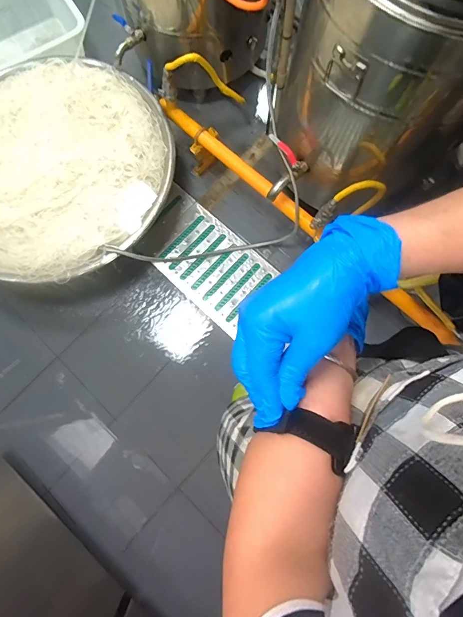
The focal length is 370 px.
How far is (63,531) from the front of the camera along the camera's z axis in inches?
39.64

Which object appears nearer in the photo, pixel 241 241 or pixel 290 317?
pixel 290 317

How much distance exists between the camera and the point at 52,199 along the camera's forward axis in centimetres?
113.3

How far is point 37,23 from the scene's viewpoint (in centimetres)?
150.1

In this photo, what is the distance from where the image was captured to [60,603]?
80.6cm

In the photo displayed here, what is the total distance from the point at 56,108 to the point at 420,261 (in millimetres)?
1402

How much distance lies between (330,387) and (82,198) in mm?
1105

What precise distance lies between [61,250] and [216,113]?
2.938ft

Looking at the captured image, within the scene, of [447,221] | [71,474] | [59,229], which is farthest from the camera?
[71,474]

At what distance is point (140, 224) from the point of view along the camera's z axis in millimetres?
1162

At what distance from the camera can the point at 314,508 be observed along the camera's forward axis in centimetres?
24.4

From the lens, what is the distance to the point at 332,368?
0.994 ft

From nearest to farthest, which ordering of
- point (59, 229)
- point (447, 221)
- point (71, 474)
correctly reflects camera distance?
point (447, 221)
point (59, 229)
point (71, 474)

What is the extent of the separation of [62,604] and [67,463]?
0.562 metres

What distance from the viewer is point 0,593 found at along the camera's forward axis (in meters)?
0.699

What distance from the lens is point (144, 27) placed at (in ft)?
3.943

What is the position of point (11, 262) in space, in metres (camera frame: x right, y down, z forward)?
(-0.689, -0.145, 1.111)

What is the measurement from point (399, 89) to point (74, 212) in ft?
3.098

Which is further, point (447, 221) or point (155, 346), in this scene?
point (155, 346)

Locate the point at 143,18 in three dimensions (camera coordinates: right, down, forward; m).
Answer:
(-0.301, -0.992, 1.180)

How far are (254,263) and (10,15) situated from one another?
1.504 meters

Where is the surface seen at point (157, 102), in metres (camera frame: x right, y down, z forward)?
(-0.259, -0.724, 1.234)

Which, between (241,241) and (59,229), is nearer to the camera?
(59,229)
